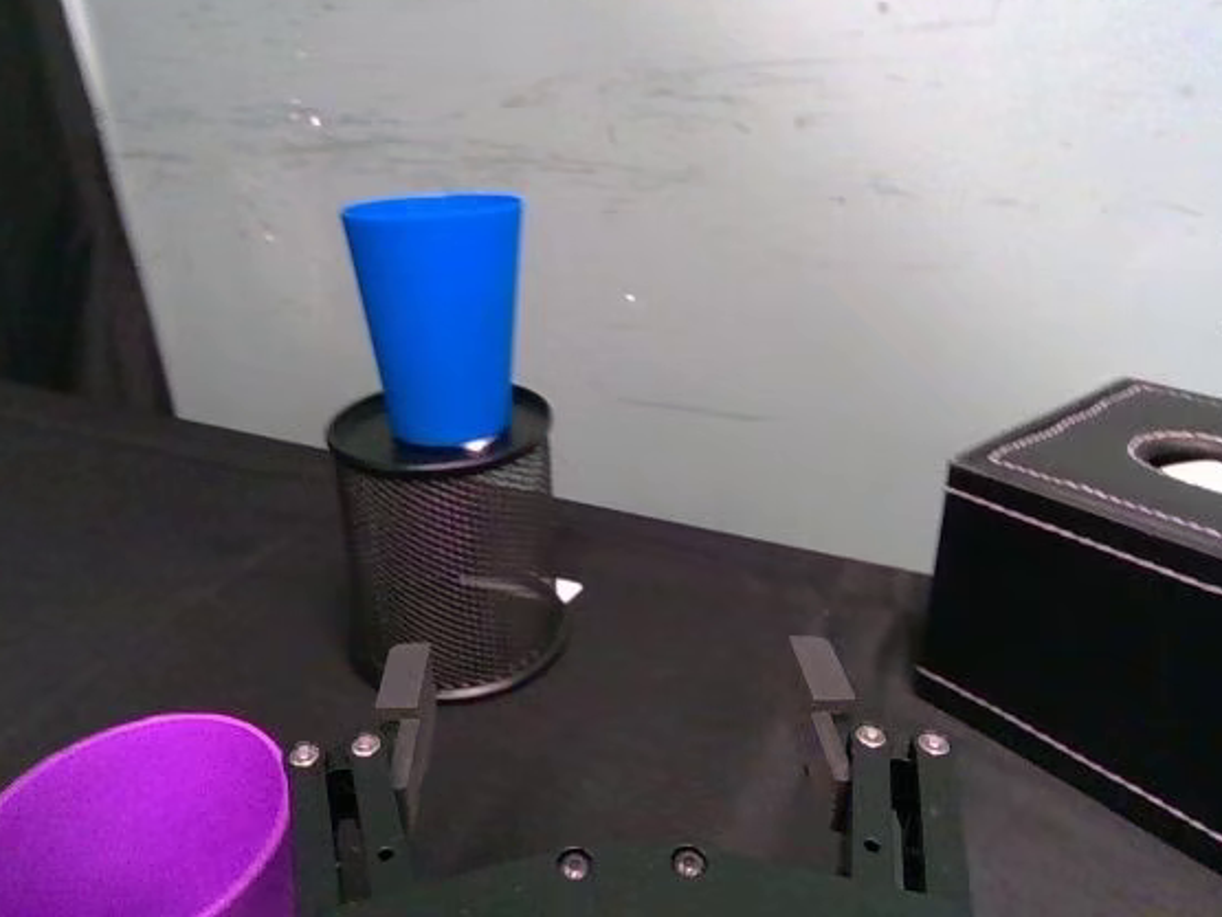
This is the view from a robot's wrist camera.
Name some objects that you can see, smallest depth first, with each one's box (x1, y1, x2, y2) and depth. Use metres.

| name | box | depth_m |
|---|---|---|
| blue cup | [343, 194, 523, 446] | 0.278 |
| black mesh pen holder | [327, 387, 565, 701] | 0.300 |

